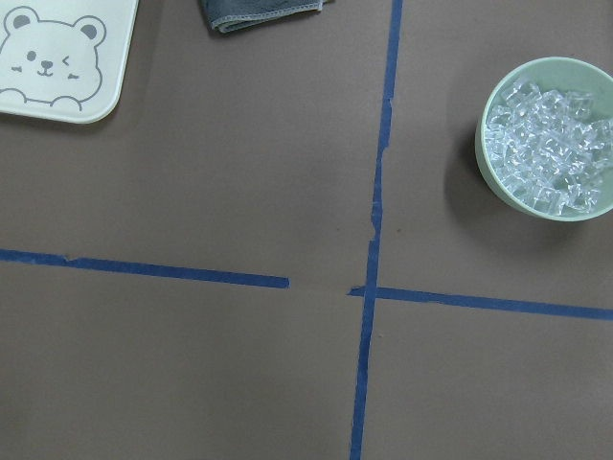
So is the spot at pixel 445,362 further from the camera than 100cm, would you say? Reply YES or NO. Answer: NO
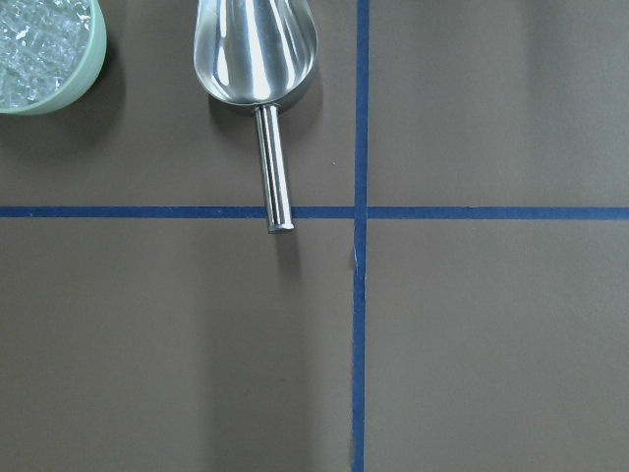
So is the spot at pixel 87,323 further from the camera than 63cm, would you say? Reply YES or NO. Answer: NO
